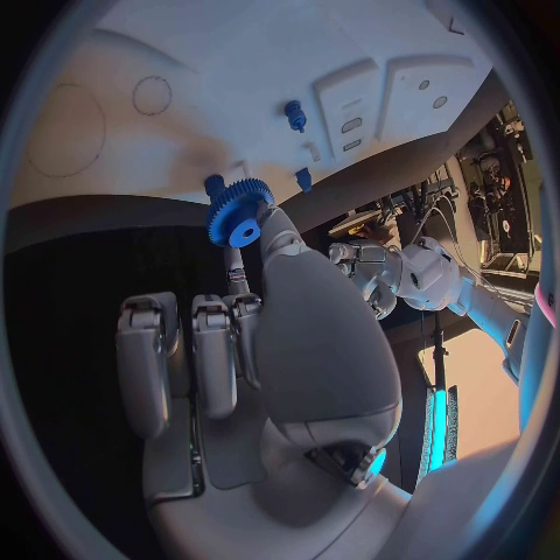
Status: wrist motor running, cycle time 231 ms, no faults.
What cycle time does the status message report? 231 ms
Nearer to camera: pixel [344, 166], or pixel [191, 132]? pixel [191, 132]
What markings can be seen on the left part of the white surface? There are thin dark circle outlines on it.
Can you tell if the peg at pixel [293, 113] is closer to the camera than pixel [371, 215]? Yes
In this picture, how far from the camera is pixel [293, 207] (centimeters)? 34.1
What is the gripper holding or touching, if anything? It is holding a blue toothed gear between its fingers.
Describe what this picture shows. A grey robot hand holds a blue gear at the edge of a white surface with other small blue parts on it, while another robot hand is visible to the right.
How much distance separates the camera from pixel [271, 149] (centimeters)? 14.2
